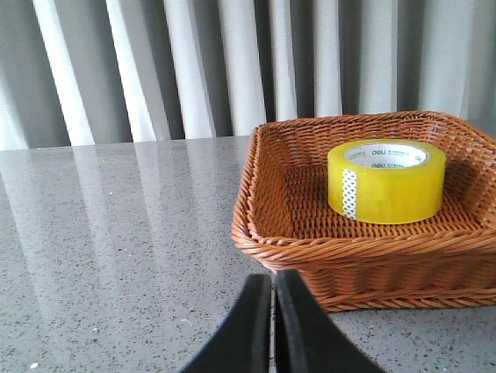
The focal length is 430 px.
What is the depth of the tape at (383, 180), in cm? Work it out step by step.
True size ≈ 10.8 cm
Edges: (328, 181), (442, 181)
Apparent size = 442 − 328 = 114 px
Depth = focal length × true size ÷ apparent size = 430 × 10.8 ÷ 114 = 40.7 cm
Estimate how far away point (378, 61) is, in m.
0.728
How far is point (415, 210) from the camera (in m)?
0.400
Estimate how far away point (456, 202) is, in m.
0.445
